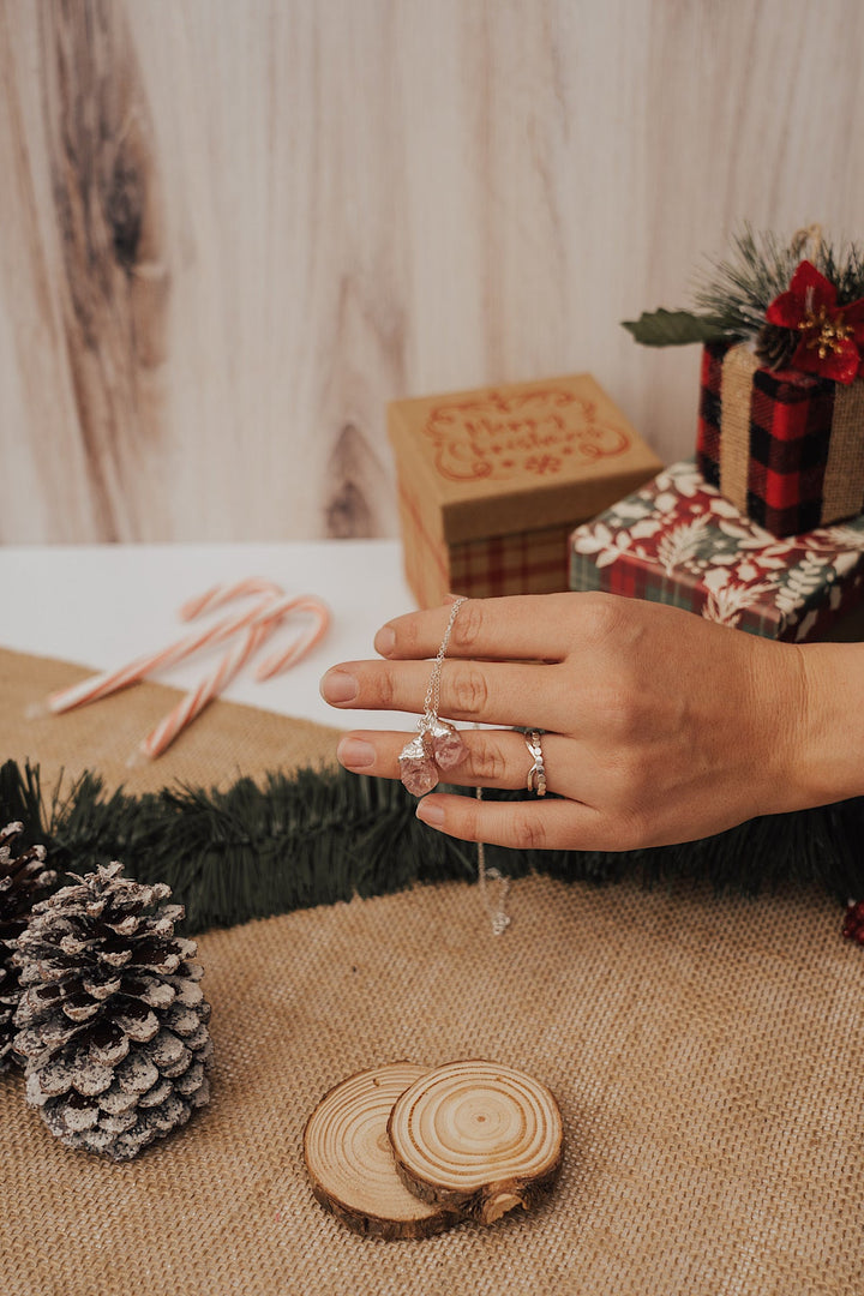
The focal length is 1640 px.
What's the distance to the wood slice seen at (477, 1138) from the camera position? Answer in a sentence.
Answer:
It's roughly 52.5 centimetres from the lens.
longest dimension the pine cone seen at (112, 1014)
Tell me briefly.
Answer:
Estimated 9.5 centimetres.
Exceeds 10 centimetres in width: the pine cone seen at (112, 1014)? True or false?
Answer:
False.
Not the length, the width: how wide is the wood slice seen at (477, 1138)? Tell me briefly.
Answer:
Looks like 5.6 centimetres.
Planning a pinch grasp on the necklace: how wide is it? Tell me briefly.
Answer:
Approximately 2.2 centimetres.
